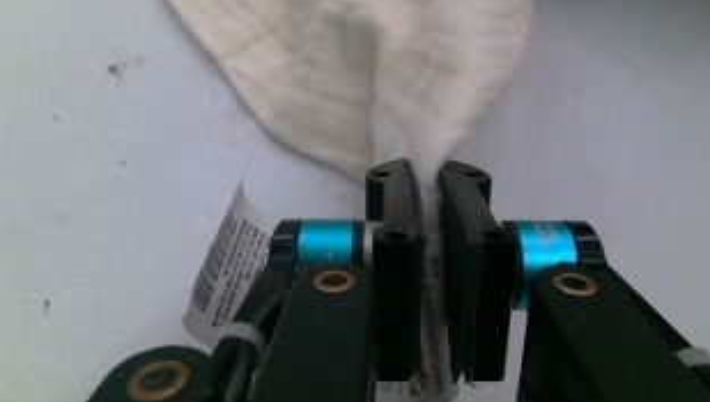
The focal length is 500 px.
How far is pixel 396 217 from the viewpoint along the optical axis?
0.084 m

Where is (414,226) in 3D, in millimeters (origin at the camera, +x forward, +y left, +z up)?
(82, -10, -4)

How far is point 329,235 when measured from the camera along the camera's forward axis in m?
0.085

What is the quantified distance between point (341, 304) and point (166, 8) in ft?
0.596

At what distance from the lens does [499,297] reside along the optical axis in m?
0.077

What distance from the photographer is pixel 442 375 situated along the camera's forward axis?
90 mm

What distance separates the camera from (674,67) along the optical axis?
19.7 centimetres

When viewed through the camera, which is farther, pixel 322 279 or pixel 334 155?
pixel 334 155

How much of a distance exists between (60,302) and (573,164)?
0.162 metres

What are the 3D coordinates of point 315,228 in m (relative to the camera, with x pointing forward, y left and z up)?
(0.086, 0.007, -0.005)

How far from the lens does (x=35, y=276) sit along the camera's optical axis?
14.0 cm

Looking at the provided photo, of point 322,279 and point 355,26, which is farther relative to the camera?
point 355,26

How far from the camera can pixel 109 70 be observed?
0.183m

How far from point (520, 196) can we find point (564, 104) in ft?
0.158

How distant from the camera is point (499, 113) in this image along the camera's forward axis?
7.05 inches

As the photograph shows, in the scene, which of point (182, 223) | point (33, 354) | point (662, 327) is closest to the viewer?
point (662, 327)

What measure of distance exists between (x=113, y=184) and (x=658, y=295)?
6.61 inches

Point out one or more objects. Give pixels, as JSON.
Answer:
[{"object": "small white printed care label", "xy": [226, 267]}]
